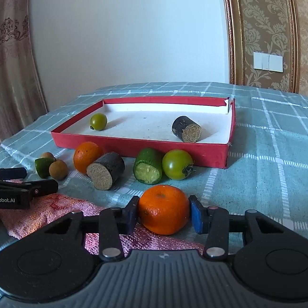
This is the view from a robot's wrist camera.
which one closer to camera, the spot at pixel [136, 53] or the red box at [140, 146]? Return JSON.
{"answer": "red box at [140, 146]"}
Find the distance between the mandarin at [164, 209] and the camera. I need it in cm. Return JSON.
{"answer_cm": 12.2}
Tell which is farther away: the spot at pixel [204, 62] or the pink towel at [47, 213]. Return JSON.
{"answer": "spot at pixel [204, 62]"}
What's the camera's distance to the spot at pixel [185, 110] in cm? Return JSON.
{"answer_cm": 36.5}
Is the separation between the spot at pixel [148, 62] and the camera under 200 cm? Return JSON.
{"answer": true}
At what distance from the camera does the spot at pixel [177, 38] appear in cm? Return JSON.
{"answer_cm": 76.3}
